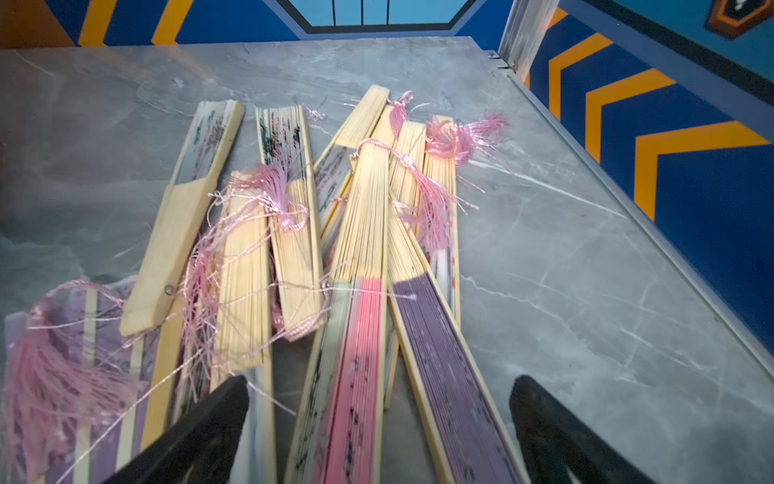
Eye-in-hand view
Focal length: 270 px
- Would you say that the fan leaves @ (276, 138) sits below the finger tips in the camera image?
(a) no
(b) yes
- a
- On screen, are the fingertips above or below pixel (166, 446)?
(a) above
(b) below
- a
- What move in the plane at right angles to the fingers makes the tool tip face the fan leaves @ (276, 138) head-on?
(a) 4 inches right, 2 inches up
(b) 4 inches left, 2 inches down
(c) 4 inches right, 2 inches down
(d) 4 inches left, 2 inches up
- d
